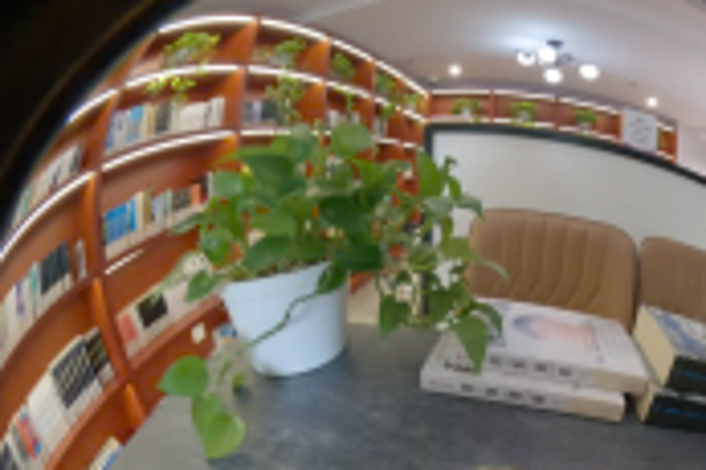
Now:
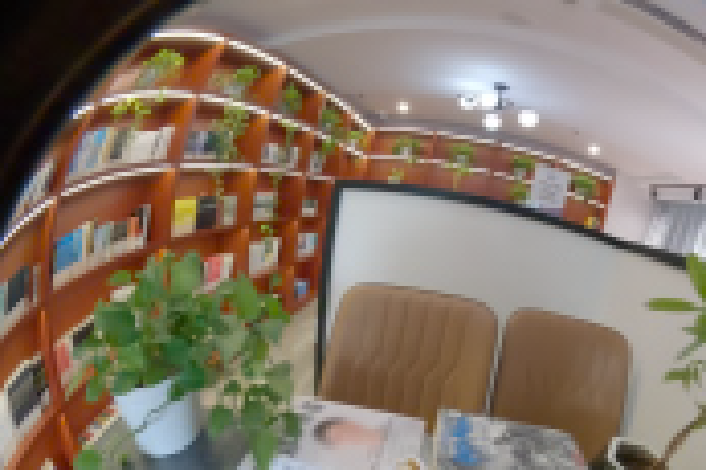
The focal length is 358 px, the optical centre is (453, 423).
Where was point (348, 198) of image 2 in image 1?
[441, 140]
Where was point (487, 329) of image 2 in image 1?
[627, 252]
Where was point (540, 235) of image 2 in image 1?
[640, 173]
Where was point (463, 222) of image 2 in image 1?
[565, 160]
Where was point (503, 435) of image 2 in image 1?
out of view
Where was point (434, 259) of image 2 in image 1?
[541, 196]
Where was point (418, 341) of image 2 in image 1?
[558, 264]
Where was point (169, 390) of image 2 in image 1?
[320, 277]
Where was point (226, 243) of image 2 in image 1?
hidden
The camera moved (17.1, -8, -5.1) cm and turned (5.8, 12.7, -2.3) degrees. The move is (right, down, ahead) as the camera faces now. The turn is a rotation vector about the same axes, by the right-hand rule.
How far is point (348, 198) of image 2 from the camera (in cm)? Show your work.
Match in image 1: (441, 140)
Lens distortion: too large to triangulate
Depth ≈ 113.8 cm
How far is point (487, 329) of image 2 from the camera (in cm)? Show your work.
Match in image 1: (627, 252)
Lens distortion: too large to triangulate
Depth ≈ 85.6 cm
